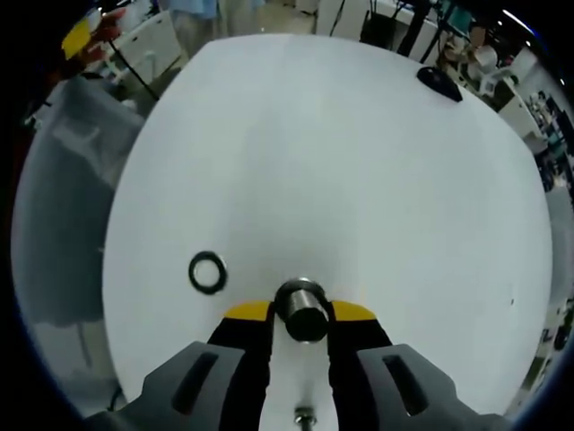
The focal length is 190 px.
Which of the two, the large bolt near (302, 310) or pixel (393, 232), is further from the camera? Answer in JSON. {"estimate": "pixel (393, 232)"}
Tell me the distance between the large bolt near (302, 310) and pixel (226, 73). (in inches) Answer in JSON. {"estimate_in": 11.3}
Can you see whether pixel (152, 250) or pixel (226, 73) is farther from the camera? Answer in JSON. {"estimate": "pixel (226, 73)"}
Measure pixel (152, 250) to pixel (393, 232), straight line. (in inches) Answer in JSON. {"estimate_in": 8.4}
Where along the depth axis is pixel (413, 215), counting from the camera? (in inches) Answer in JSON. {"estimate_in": 5.9}
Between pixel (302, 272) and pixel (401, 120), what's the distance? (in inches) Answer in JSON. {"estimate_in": 7.9}
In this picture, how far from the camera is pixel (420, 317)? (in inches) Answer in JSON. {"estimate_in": 5.0}
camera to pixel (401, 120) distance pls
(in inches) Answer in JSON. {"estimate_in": 7.0}
